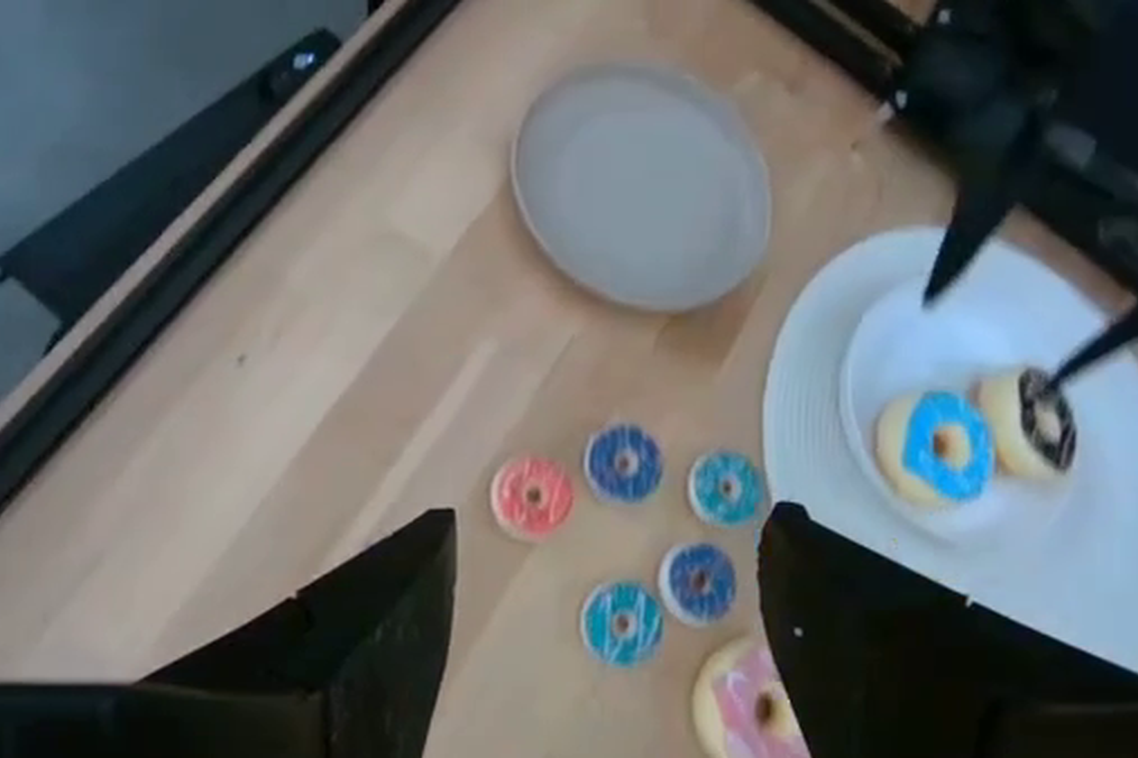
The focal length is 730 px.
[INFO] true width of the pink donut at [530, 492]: 4.6 cm.
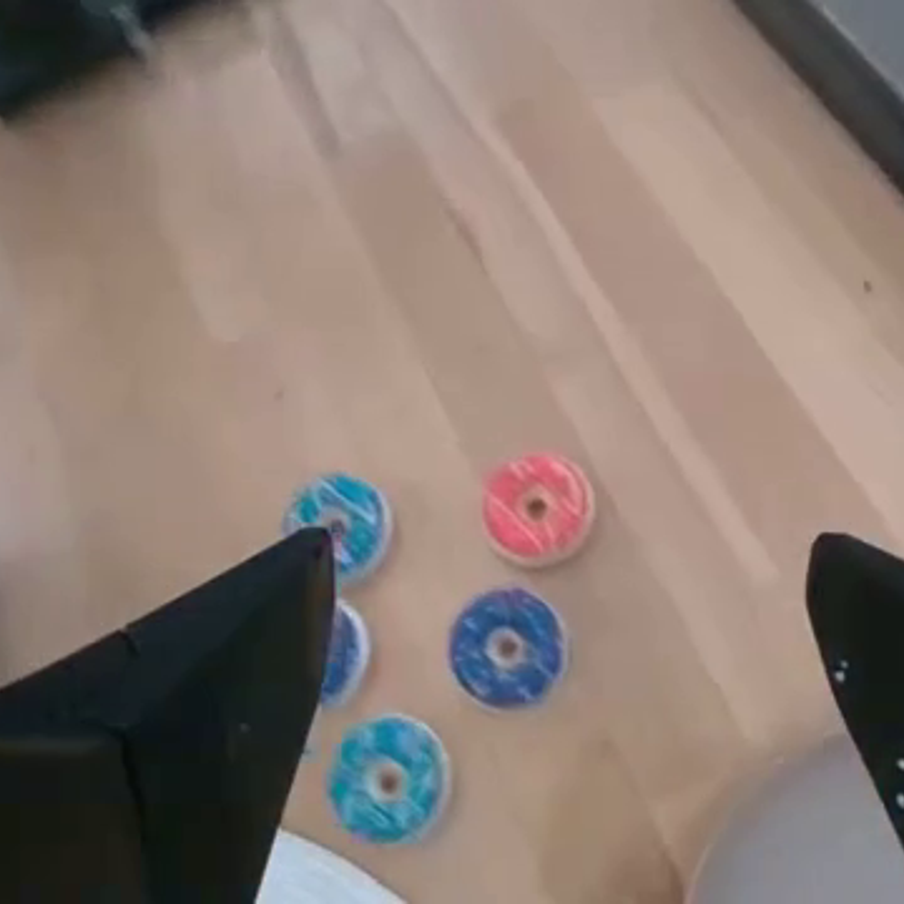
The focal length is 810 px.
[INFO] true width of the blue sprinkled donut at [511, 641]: 4.6 cm.
